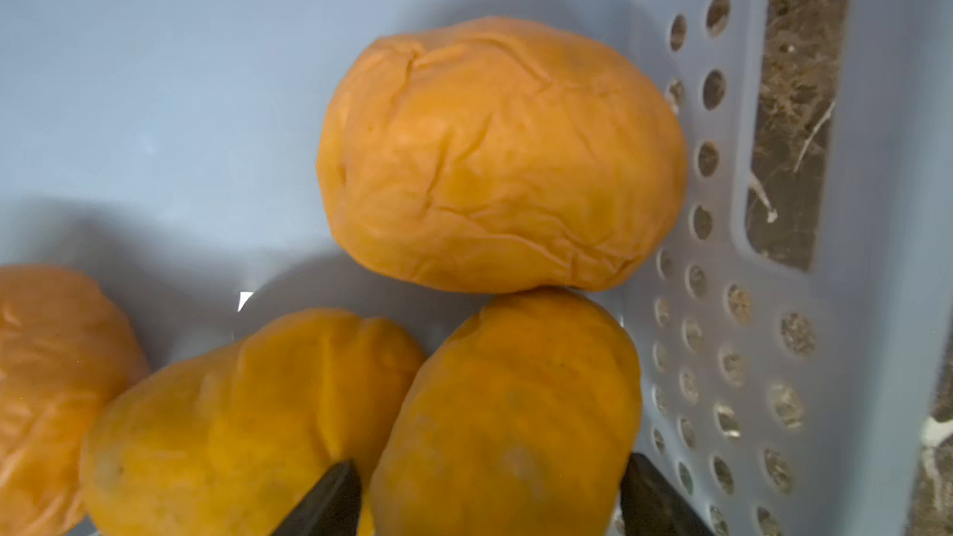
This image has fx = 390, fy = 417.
Q1. How far off is the wrinkly orange potato located at (x=500, y=165) from whoever took this picture? Answer in cm. Roughly is fine.
A1. 8 cm.

Q2. How long does the wrinkly orange potato located at (x=500, y=165) measure from end to end? Answer in cm. Roughly is fine.
A2. 8 cm.

